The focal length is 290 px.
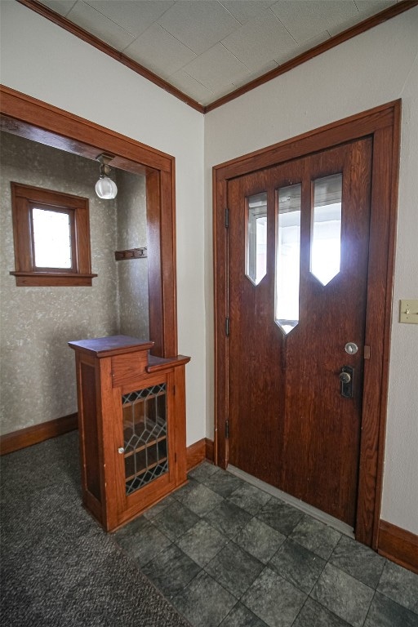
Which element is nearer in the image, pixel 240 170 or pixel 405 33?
pixel 405 33

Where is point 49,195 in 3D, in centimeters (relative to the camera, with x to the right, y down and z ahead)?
(-149, -110, 267)

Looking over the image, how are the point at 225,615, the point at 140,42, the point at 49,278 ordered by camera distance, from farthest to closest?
the point at 49,278 > the point at 140,42 > the point at 225,615

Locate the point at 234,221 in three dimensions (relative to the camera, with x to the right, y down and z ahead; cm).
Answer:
(18, -65, 203)

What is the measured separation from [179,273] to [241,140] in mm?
998

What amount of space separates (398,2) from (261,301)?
61.7 inches

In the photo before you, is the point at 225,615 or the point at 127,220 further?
the point at 127,220

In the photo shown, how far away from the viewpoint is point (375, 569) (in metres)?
1.42

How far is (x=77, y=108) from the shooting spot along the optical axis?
60.0 inches

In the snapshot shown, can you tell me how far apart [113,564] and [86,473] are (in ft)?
1.72

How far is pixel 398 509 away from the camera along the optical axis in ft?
4.83

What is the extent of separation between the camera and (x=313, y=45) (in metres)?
1.57

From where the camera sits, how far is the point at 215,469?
7.29ft

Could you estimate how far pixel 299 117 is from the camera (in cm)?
168

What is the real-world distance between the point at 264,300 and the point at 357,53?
1.38 metres

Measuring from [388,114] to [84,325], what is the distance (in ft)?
9.56

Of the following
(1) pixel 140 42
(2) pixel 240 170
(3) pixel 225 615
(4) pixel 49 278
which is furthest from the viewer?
(4) pixel 49 278

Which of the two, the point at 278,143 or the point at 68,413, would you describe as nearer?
the point at 278,143

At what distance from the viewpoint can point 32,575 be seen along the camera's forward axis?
139 cm

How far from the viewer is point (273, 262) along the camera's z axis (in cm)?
185

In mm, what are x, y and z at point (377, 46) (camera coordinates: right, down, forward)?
(827, -1312, 1406)

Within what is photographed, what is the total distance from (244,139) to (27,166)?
1951mm

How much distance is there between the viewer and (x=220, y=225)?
2088mm
